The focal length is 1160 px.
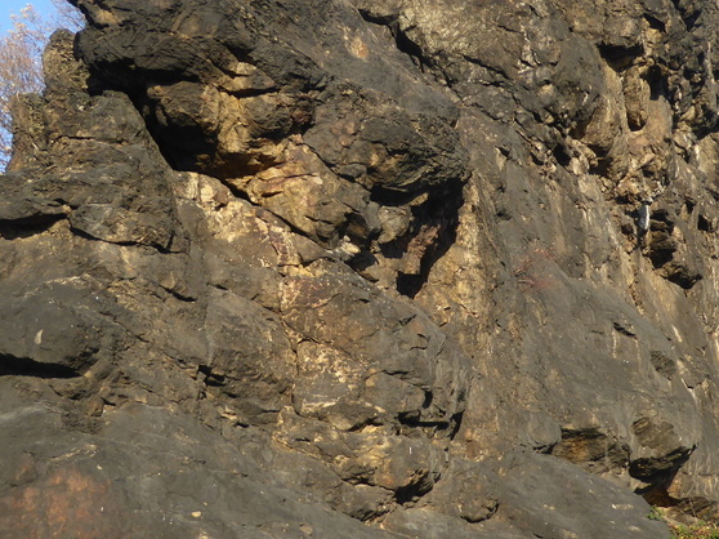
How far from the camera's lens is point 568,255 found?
3017 centimetres

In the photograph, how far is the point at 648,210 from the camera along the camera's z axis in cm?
3560

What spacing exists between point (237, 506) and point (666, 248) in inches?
929

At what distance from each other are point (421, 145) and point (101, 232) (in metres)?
6.58

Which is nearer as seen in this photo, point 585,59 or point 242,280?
point 242,280

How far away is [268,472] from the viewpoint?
18035mm

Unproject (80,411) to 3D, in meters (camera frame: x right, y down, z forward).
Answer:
(-3.88, 1.98, 16.52)

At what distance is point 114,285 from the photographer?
17.7 m

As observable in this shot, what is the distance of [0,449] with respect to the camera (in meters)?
15.5

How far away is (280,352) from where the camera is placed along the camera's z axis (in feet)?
63.4

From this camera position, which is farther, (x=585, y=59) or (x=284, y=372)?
(x=585, y=59)

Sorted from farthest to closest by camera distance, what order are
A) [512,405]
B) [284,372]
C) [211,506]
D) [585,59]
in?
[585,59], [512,405], [284,372], [211,506]

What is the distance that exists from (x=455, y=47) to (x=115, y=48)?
1306 cm

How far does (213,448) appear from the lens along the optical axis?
17.3 m

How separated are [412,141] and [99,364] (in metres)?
7.52

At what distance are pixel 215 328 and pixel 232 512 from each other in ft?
11.7

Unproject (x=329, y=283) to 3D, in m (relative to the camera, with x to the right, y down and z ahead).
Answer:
(-0.51, 0.23, 19.94)

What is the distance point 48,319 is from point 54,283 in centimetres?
79

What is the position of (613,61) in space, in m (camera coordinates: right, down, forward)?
(7.59, -6.21, 34.07)

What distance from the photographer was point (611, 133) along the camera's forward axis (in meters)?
33.5

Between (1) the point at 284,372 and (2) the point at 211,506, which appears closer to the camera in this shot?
(2) the point at 211,506

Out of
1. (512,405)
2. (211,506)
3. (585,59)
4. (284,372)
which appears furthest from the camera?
(585,59)

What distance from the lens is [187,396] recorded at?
58.5 ft
